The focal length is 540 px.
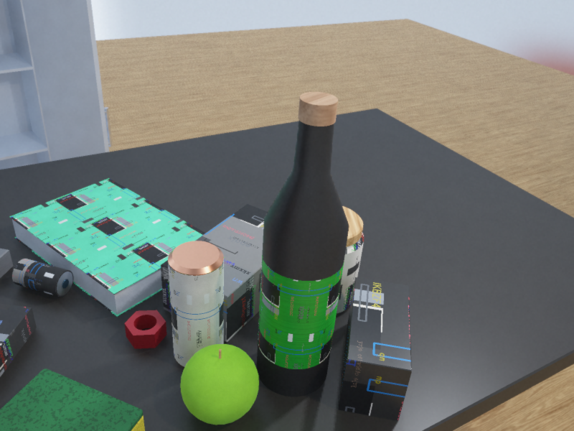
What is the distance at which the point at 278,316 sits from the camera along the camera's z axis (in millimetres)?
499

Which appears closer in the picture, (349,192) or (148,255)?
(148,255)

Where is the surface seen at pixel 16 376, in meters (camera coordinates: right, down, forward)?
(-0.273, 0.163, 0.547)

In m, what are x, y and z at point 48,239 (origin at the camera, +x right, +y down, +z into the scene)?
(-0.304, 0.031, 0.689)

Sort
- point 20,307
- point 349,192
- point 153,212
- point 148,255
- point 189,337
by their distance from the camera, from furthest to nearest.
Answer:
point 349,192 → point 153,212 → point 148,255 → point 20,307 → point 189,337

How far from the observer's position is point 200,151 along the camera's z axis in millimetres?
1012

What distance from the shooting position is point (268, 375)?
21.47 inches

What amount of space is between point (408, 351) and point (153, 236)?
36.5 centimetres

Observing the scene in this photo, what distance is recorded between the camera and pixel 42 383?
49.2 centimetres

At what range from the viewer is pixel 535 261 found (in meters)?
0.779

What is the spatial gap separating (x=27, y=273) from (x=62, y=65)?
3.400 ft

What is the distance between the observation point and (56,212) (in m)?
0.744

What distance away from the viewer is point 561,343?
0.640 m

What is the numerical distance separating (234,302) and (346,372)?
148 mm

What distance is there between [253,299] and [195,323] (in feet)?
0.361

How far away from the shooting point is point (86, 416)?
18.36 inches

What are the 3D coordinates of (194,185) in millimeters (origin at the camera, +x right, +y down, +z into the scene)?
(-155, -50, 902)

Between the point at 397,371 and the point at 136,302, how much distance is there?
1.056 ft

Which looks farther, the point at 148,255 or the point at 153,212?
the point at 153,212

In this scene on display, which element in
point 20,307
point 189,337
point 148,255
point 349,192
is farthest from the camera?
point 349,192

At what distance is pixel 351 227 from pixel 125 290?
0.888ft

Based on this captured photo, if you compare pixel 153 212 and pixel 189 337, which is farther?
pixel 153 212

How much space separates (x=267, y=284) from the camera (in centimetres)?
49.2
